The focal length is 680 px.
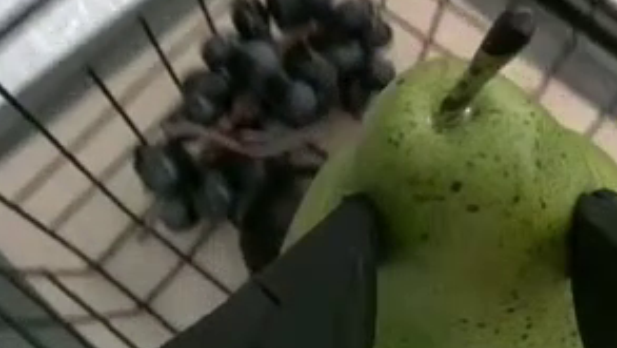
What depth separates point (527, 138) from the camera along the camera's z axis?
0.316 ft

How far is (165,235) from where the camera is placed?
0.325 metres

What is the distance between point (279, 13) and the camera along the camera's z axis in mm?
295

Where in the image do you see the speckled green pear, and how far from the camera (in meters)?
[476,258], 0.098 meters

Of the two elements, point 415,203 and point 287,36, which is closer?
point 415,203

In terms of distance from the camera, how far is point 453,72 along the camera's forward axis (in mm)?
100

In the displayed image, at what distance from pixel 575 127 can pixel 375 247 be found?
273mm

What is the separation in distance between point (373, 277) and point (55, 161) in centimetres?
27.8

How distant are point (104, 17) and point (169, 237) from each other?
123mm

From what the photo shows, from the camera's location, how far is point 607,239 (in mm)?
85

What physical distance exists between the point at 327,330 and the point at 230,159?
220 mm

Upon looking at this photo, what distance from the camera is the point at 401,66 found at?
13.76 inches

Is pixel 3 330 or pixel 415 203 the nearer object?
pixel 415 203

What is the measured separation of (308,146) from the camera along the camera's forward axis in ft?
1.082

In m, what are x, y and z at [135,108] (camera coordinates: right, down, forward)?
(-0.081, -0.032, 0.347)

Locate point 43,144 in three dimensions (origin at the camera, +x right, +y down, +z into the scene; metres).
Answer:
(-0.121, -0.015, 0.343)

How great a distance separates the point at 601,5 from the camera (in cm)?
34.0

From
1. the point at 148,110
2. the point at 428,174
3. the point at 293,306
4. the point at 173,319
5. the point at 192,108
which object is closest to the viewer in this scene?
the point at 293,306
